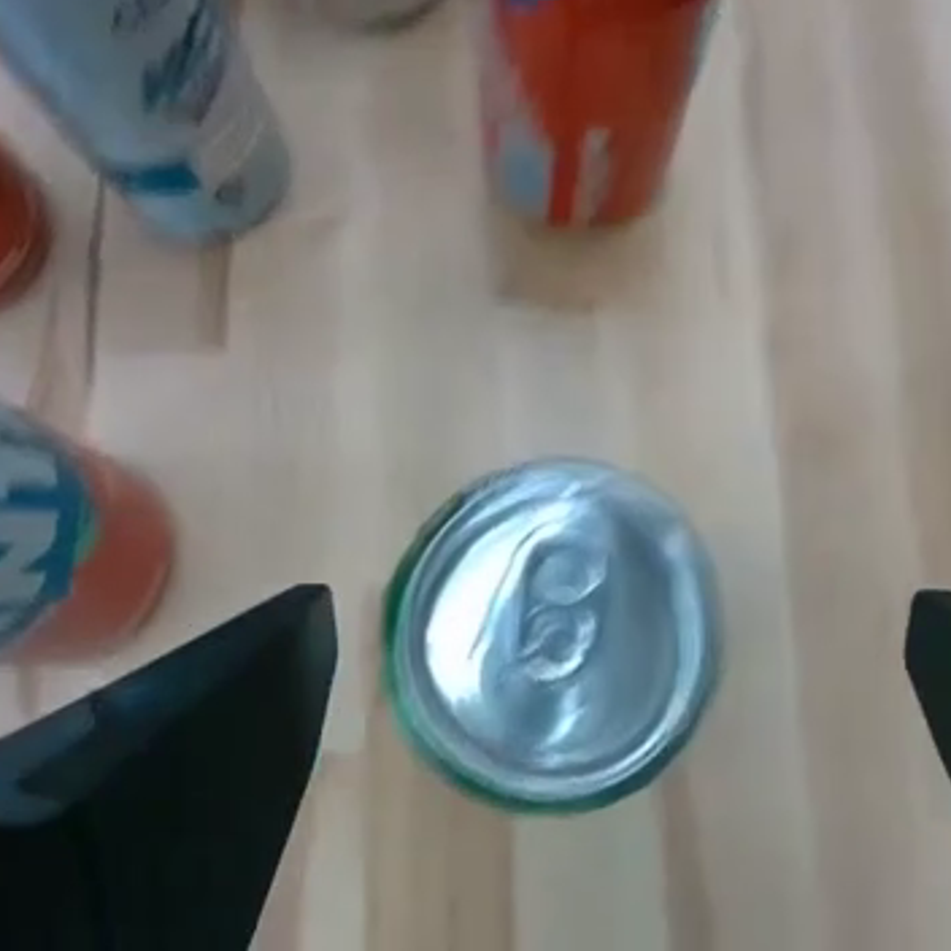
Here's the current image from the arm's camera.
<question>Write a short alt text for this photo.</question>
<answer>A robot gripper is open around a drink can on a wooden surface, with other containers nearby.</answer>
<question>Tell me how far into the scene the green can @ (552, 630) sits, measured from the camera.</question>
<answer>Approximately 147 mm</answer>
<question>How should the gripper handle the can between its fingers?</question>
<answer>Close gently on its sides and keep it upright so that the thin metal isn't dented.</answer>
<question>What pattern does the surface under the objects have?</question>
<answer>Striped wood grain in light planks</answer>
<question>40 mm: is the green can @ (552, 630) wider than that? Write 1 for yes and 0 for no.</question>
<answer>1</answer>
